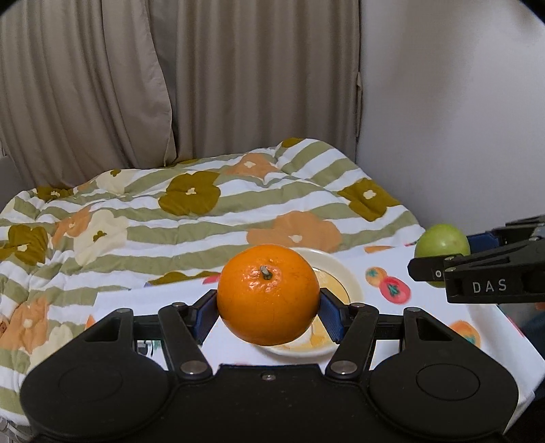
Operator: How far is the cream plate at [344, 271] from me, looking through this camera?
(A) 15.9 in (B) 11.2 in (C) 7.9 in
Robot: A
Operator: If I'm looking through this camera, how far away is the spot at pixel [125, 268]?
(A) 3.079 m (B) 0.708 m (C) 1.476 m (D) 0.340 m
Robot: B
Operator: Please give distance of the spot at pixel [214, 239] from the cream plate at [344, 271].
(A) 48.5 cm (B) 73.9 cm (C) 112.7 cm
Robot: A
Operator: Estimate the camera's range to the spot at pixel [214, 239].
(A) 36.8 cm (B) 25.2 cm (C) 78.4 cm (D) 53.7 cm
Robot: C
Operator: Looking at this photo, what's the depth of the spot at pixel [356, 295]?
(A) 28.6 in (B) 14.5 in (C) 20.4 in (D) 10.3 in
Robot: B
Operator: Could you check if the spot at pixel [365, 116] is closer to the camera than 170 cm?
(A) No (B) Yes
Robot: B
